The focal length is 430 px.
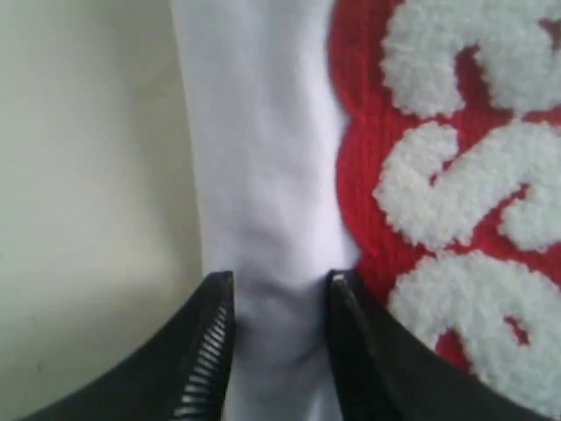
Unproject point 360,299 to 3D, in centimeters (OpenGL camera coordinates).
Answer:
(1.9, -2.5, -10.0)

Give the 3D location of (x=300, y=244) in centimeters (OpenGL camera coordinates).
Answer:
(0.5, -1.3, -10.6)

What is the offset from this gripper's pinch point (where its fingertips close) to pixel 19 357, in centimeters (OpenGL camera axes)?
(-7.4, -1.4, -0.2)

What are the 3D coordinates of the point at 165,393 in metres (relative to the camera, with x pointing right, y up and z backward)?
(-0.017, -0.030, -0.065)

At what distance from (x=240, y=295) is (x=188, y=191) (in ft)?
0.10

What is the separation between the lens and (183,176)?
10.8cm

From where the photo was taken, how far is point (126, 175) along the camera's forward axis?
0.11 meters

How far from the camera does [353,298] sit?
100mm

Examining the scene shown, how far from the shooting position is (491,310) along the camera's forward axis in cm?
10.2

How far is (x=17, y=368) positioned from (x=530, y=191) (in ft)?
0.46

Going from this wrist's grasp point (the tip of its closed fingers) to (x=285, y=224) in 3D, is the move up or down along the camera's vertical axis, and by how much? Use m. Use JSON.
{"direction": "up", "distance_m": 0.024}

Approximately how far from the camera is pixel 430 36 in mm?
98

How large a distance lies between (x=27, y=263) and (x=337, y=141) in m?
0.09

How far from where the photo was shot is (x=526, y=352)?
0.335ft

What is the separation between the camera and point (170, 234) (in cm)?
11.0

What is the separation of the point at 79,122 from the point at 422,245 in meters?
0.09

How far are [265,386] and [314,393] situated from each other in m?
0.01

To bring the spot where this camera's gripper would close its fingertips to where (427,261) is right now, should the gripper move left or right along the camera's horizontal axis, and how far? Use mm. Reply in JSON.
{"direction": "right", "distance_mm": 34}

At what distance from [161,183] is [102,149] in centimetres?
1.8

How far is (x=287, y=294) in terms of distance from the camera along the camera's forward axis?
0.355 ft

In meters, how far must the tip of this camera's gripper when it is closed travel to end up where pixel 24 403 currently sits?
0.08

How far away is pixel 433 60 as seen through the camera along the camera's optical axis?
9.9cm
